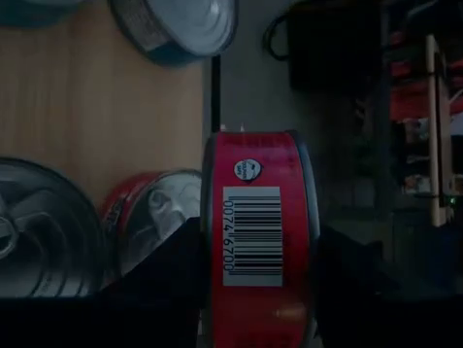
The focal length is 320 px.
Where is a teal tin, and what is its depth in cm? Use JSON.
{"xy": [17, 16], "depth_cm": 13.2}
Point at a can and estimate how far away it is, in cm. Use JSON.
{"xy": [259, 218], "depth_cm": 8.7}
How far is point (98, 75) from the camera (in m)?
0.18
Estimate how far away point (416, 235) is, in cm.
252.9
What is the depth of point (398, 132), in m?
2.57
